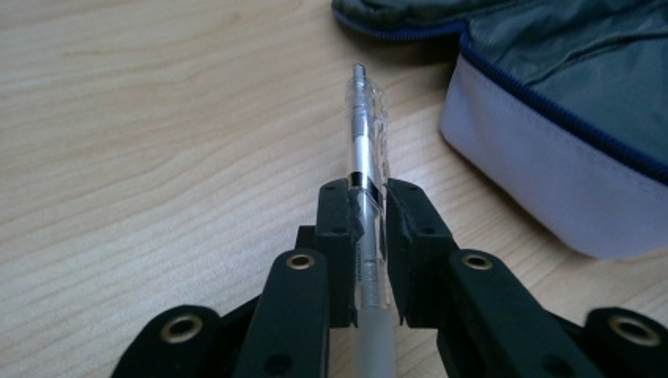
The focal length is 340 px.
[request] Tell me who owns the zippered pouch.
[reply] Can't tell from the photo.
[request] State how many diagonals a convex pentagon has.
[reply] A convex pentagon has five diagonals.
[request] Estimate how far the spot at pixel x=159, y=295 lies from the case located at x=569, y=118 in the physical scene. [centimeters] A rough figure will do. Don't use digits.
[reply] fifteen centimetres
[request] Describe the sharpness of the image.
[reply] Slightly soft and grainy.
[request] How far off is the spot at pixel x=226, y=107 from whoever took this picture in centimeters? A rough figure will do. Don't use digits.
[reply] seventeen centimetres
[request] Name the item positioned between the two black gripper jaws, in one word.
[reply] Pen
